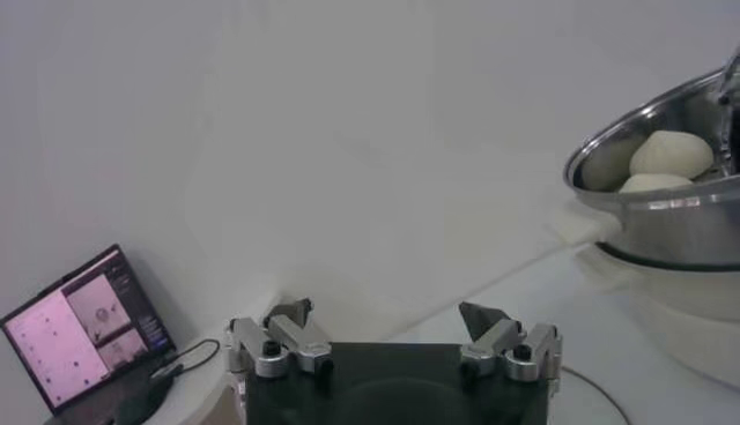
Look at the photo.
Point (615, 408) vs point (290, 218), which is nearer the lens?
point (615, 408)

How far away does point (452, 209) sit from the point where this was shot?
71.0 centimetres

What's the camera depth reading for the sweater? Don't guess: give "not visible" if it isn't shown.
not visible

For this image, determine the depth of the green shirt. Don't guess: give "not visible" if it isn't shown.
not visible

